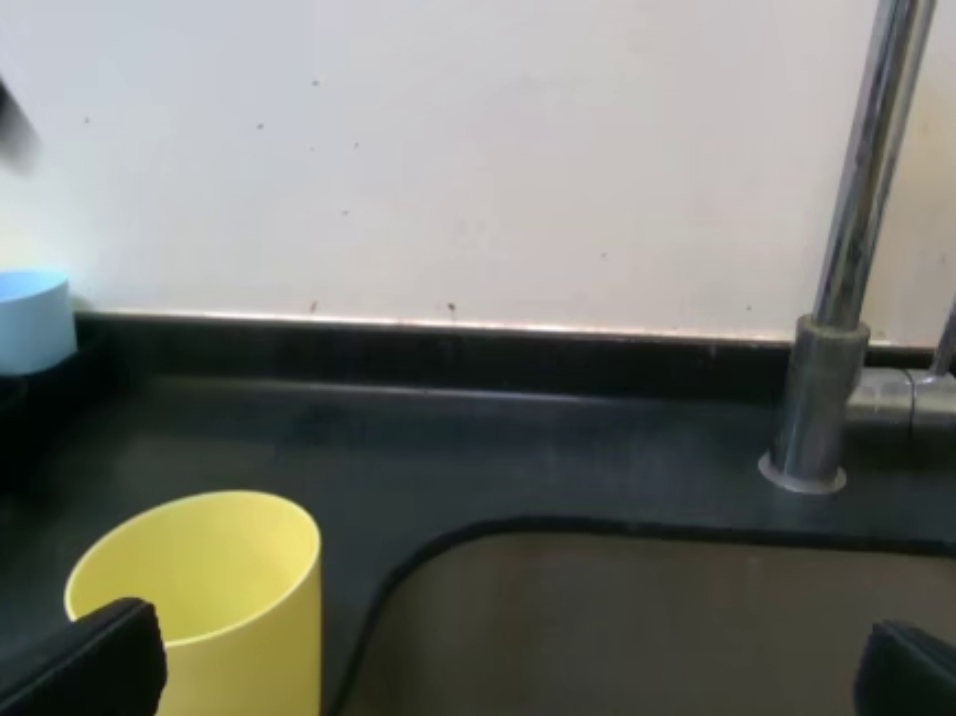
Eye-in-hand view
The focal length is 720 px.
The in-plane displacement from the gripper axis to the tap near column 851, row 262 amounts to 16.4 centimeters to the right and 3.7 centimeters down.
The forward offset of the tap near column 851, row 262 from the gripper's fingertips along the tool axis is 28.5 centimeters.
